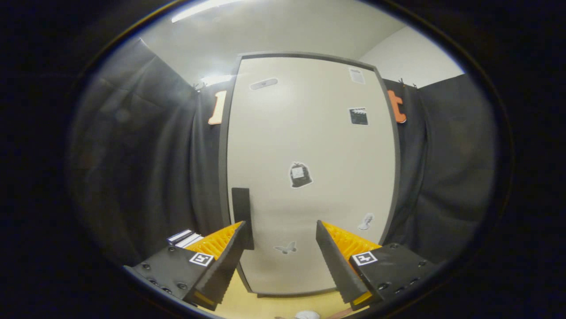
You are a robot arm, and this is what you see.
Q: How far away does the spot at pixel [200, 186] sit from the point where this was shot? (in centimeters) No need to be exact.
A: About 76 cm.
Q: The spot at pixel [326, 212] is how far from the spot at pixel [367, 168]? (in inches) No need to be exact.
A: About 5 in.
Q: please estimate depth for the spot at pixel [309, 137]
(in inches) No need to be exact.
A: About 9 in.
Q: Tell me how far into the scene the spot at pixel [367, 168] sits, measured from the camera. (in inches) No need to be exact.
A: About 9 in.
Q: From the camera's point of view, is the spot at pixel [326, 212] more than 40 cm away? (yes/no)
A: No.
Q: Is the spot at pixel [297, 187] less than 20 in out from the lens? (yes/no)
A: Yes.
